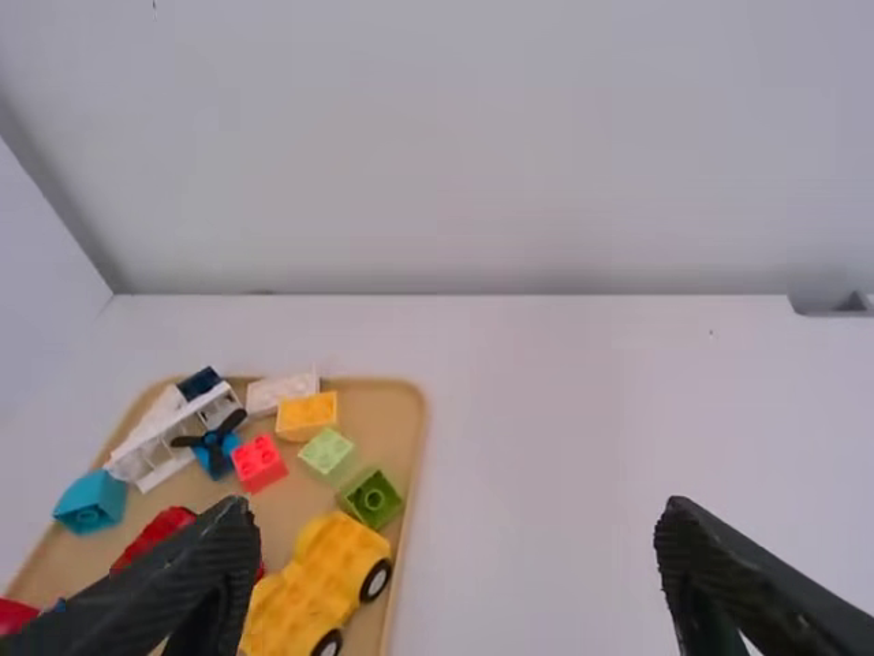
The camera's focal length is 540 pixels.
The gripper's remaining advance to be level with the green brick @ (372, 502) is 0.216 m.
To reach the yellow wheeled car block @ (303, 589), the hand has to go left.
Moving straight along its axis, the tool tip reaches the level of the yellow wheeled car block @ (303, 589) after 0.152 m.
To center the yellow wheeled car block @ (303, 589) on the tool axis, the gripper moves 0.089 m left and 0.210 m down.
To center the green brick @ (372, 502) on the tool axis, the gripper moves 0.055 m left and 0.201 m down.
